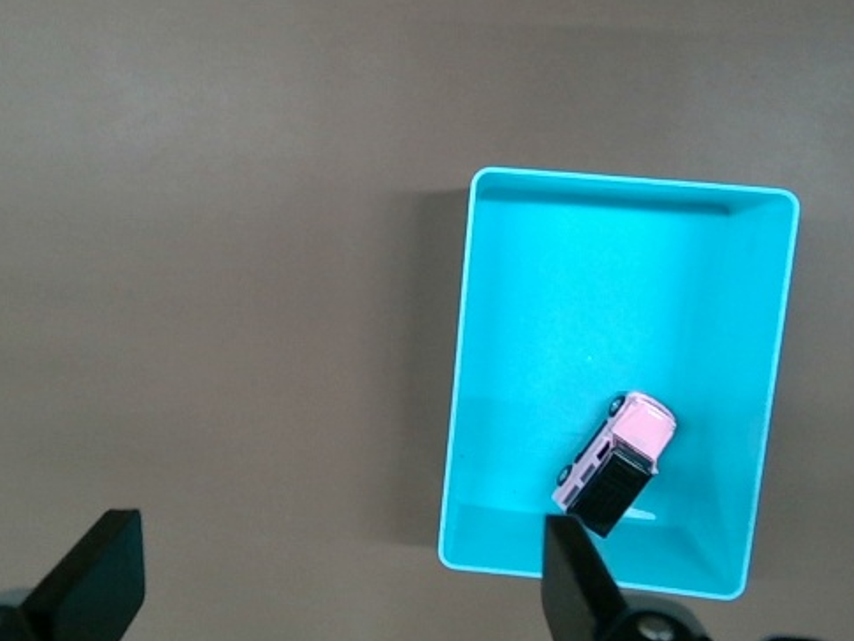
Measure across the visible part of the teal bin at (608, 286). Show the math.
Real span: about 25.3 cm
Edge pixels: (457, 361), (772, 396)
Apparent span = sqrt((772 - 457)^2 + (396 - 361)^2) = 317 px
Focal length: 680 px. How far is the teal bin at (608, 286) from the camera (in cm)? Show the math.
Distance = focal length * real span / apparent span = 680 * 25.3 / 317 = 54.3 cm
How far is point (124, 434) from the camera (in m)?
0.658
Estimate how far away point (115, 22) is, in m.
0.626
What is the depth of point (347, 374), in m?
0.633
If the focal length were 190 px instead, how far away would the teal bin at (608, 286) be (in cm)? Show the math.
Distance = focal length * real span / apparent span = 190 * 25.3 / 317 = 15.2 cm
